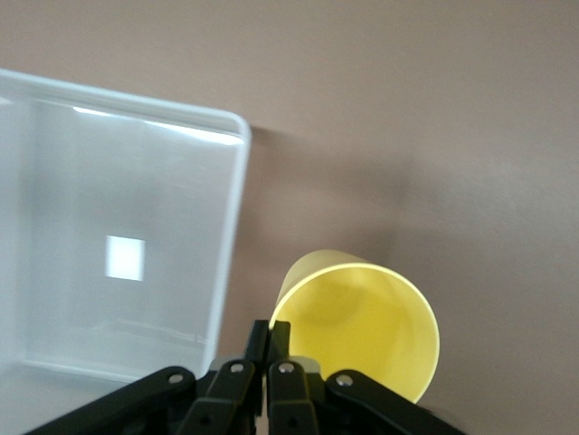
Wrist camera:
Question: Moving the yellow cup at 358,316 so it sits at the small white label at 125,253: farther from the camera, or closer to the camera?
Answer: Farther.

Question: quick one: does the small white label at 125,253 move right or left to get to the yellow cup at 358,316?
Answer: Right.

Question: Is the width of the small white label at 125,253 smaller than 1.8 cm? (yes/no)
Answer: No.

